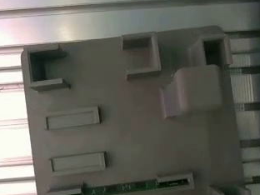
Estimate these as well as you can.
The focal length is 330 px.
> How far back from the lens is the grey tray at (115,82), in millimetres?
347 mm
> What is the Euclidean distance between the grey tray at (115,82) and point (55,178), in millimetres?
117 mm
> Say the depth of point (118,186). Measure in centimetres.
33.8 cm
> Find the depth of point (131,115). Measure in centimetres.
34.5 cm
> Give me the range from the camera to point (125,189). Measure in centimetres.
33.5 cm
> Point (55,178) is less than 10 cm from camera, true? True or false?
false
